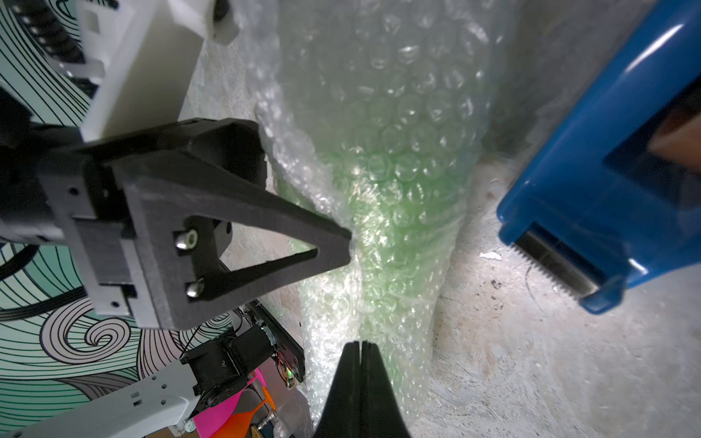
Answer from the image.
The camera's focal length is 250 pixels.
1. Length of the straight line joining the bubble wrap at (398, 94) and the blue tape dispenser at (607, 170)? Reply in plain English.
They're about 6.5 cm apart.
2. The blue tape dispenser at (607, 170) — depth? Reply in plain English.
The blue tape dispenser at (607, 170) sits about 7.2 cm away.
3. Need to know if the bubble wrap at (398, 94) is further from the camera than pixel (142, 137). (yes/no)
No
4. What is the depth value of pixel (579, 364)? Reply in plain English.
It's roughly 12.5 cm from the lens.
5. Guess how far pixel (470, 414) is from the lens. Reply in plain English.
18.5 cm, roughly.
6. Depth of pixel (596, 33) from the viewer? Reply in plain English.
It's roughly 8.7 cm from the lens.
7. How far is pixel (149, 167) from me, looking through this camera? Reply in plain English.
That's 7.7 cm.
